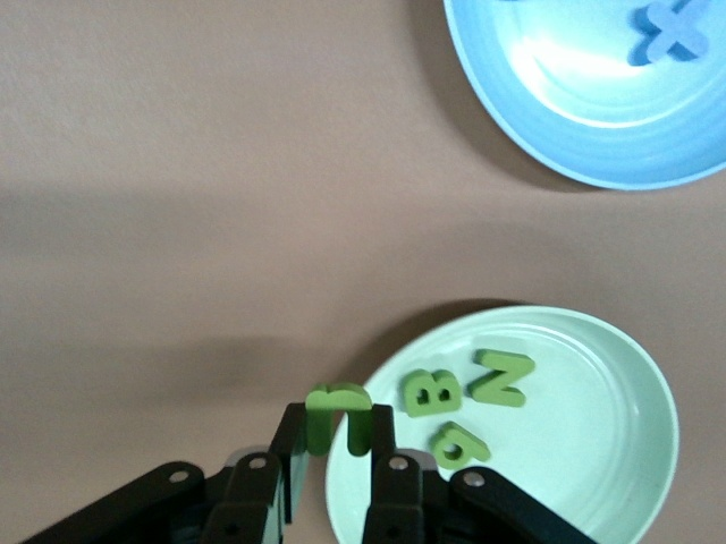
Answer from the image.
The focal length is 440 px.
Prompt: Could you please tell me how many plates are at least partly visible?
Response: There are two plates in view.

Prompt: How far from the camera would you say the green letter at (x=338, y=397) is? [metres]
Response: 0.146 m

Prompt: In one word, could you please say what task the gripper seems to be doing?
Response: Sorting

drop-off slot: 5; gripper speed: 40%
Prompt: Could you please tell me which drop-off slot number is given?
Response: The drop-off slot is number 5.

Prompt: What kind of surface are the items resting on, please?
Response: A plain beige-brown surface

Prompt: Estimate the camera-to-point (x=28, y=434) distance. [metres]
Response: 0.231 m

